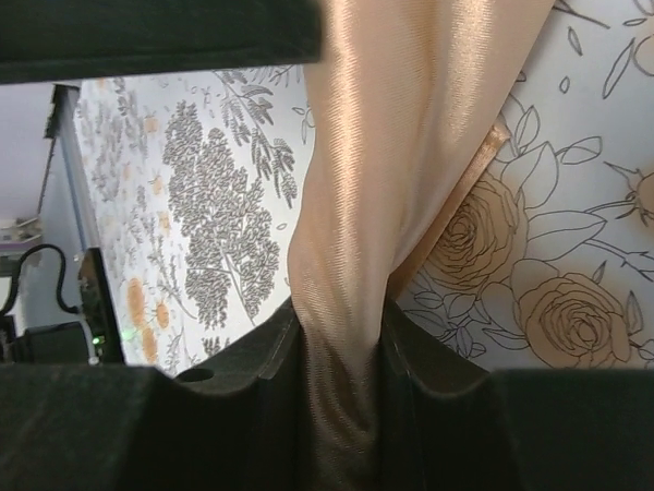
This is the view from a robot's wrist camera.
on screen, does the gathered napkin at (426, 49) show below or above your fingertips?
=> above
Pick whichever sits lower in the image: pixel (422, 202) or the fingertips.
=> the fingertips
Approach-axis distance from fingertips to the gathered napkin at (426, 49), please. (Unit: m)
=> 0.024m
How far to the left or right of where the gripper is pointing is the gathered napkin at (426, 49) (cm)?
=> 2.2cm right
